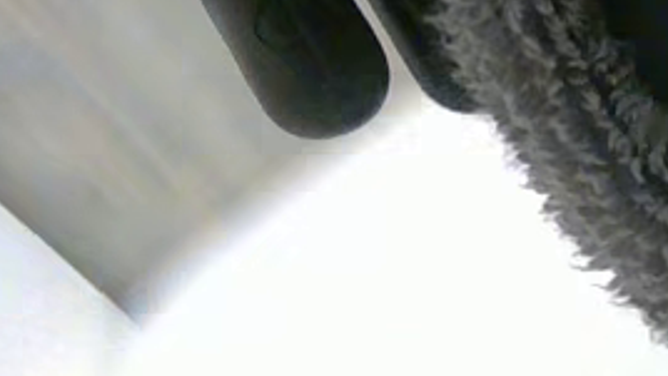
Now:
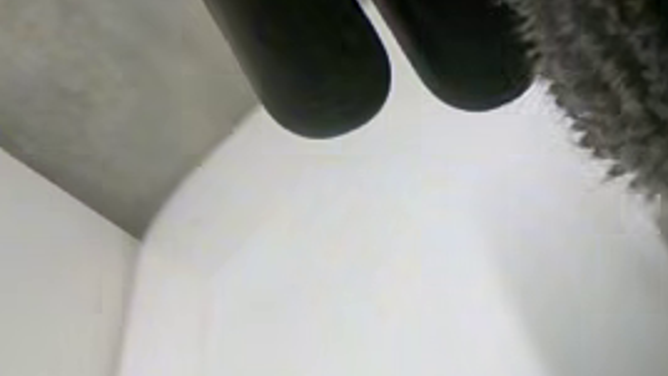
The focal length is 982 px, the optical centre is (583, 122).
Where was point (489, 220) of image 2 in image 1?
[435, 350]
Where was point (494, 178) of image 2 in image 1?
[442, 317]
